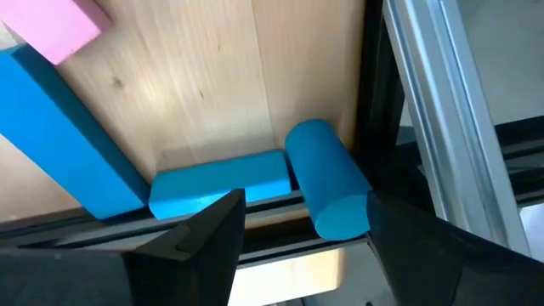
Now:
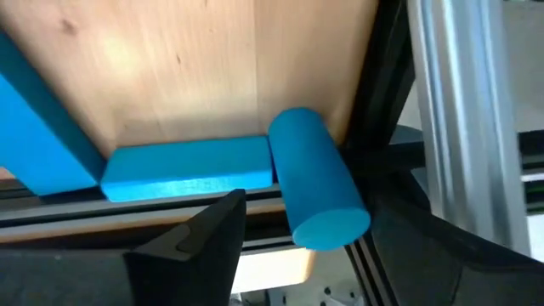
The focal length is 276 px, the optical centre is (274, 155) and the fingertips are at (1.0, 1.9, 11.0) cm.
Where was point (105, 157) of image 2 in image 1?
[149, 183]
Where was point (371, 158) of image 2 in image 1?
[380, 160]
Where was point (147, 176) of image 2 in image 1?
[184, 194]
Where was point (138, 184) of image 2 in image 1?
[178, 201]
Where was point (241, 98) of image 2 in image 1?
[257, 118]
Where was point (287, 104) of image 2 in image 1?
[298, 119]
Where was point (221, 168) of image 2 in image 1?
[245, 181]
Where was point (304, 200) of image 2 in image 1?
[321, 196]
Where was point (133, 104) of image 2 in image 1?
[168, 135]
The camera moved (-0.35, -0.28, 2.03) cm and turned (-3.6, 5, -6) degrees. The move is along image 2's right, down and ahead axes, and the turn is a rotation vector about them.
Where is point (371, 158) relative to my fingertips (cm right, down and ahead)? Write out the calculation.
Same point in image 1: (380, 160)
Lens distortion: small
Without the rotation = (380, 160) rotated by (3.6, -5, 6) degrees = (353, 152)
Parallax in x = 353 - 371 = -18 px
Pixels from centre = 353 - 274 = 79 px
Depth = (focal length * move right - pixels from centre * move ahead) / parallax = (276 * (-0.35) - 79 * 2.03) / (-18) = (-96.6 - 160.37) / (-18) = -256.97 / (-18) = 14.3 cm
Right of the camera = (x - centre x) * depth / focal length = (371 - 274) * 14.3 / 276 = 5.0 cm
Down from the camera = (y - centre y) * depth / focal length = (158 - 155) * 14.3 / 276 = 0.2 cm
From the fingertips = (right, down, depth) - fingertips = (5.0, 0.2, 14.3) - (1.0, 1.9, 11.0) = (4.0, -1.7, 3.3) cm
Would closing now pinch that exact spot? no
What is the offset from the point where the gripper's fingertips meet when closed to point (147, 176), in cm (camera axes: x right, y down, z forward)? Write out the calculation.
Same point in image 1: (184, 194)
Lens distortion: small, but the point shifts too little to triangulate reliably
Depth ~ 12.8 cm
Right of the camera = (x - centre x) * depth / focal length = (147 - 274) * 12.8 / 276 = -5.9 cm
Down from the camera = (y - centre y) * depth / focal length = (176 - 155) * 12.8 / 276 = 1.0 cm
From the fingertips = (right, down, depth) - fingertips = (-5.9, 1.0, 12.8) - (1.0, 1.9, 11.0) = (-6.9, -0.9, 1.8) cm
Would closing now pinch that exact spot? no
